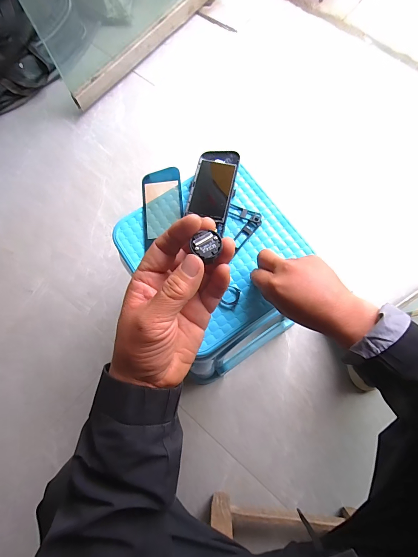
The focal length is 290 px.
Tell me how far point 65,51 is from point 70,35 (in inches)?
2.43

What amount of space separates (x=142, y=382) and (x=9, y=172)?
1.12 m

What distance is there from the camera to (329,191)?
1.34 m

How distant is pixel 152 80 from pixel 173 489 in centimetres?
132.9

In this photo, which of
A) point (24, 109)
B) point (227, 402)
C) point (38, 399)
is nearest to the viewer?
point (227, 402)

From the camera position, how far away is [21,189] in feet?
3.29

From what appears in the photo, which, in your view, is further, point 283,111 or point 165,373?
point 283,111

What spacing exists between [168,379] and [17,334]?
0.88 m

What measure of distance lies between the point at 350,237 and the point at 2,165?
4.836ft

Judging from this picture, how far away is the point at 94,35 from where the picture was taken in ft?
3.76

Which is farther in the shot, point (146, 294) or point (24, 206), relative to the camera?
point (24, 206)

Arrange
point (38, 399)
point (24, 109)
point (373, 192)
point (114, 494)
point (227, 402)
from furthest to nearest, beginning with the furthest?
point (373, 192)
point (24, 109)
point (38, 399)
point (227, 402)
point (114, 494)

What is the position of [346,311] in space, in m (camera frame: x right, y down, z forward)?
(0.162, 0.038, 0.338)

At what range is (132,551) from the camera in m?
0.24

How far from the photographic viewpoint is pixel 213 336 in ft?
1.42

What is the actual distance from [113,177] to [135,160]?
0.10 metres

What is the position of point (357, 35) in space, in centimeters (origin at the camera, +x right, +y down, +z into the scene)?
(62.4, -102.4, 120.9)

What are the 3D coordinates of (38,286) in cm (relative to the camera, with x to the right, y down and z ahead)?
(-55.2, 2.7, 93.1)

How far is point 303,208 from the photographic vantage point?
4.721 ft

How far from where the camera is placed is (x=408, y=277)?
48.20 inches

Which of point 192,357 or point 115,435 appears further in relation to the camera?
point 192,357

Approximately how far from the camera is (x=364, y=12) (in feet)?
4.32

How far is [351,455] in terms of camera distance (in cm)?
77.6
